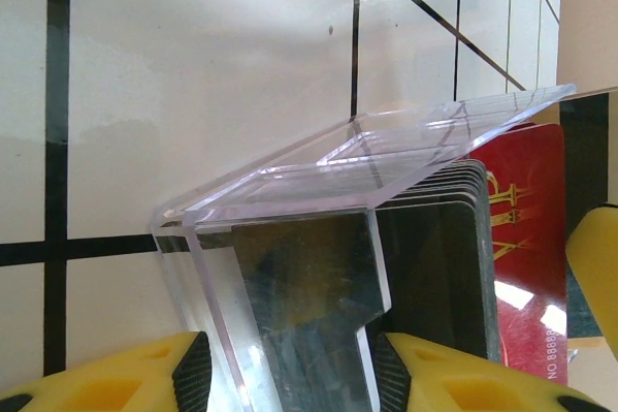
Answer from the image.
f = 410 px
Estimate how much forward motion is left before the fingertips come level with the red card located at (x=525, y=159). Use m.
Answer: 0.028 m
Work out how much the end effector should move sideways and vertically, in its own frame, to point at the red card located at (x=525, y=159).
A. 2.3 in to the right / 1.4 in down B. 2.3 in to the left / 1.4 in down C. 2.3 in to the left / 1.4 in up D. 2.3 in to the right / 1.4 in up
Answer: D. 2.3 in to the right / 1.4 in up
